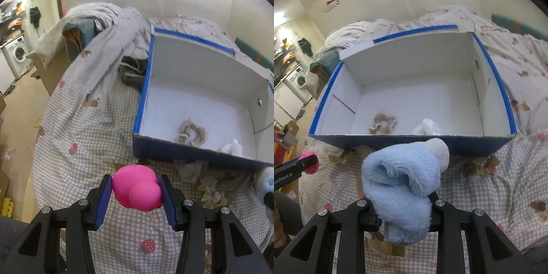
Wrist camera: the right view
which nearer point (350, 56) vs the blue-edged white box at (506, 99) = the blue-edged white box at (506, 99)
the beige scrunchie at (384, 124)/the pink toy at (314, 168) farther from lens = the beige scrunchie
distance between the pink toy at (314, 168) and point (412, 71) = 32.2 cm
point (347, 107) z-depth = 31.3 cm
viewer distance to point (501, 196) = 14.5 cm
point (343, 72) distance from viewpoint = 28.7 cm
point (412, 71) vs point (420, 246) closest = point (420, 246)
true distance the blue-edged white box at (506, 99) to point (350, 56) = 34.5 cm
